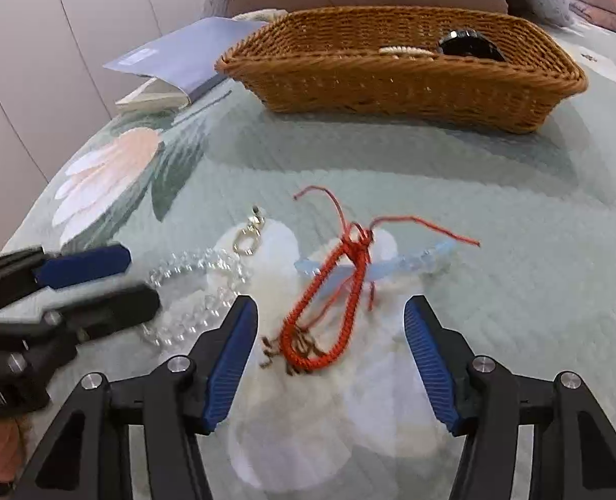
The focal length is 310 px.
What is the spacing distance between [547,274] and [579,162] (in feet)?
0.385

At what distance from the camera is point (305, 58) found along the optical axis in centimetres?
17.9

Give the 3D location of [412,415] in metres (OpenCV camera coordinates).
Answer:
(0.039, 0.065, 0.105)

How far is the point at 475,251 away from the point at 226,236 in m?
0.136

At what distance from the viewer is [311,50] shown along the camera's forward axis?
0.317 metres

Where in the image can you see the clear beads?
(207, 288)

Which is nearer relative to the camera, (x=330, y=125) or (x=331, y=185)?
(x=331, y=185)

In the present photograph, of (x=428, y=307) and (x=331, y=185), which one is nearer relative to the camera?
(x=428, y=307)

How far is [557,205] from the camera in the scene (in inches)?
5.73

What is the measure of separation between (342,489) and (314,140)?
215mm

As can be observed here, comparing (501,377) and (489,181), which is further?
(489,181)

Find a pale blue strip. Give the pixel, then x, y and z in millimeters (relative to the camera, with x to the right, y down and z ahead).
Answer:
(391, 264), at (39, 7, 145)

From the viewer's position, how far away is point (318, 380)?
122 mm

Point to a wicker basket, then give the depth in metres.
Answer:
(406, 84), 0.181 metres

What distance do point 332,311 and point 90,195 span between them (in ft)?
0.844

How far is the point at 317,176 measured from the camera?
197 mm

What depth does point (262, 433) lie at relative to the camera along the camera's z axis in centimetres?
11.2

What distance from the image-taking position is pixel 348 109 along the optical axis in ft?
0.749

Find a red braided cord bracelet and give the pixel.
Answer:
(327, 303)

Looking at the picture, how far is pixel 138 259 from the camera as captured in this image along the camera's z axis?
183 mm

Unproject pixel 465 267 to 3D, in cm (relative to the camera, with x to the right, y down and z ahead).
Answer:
(7.6, 1.0, 13.8)
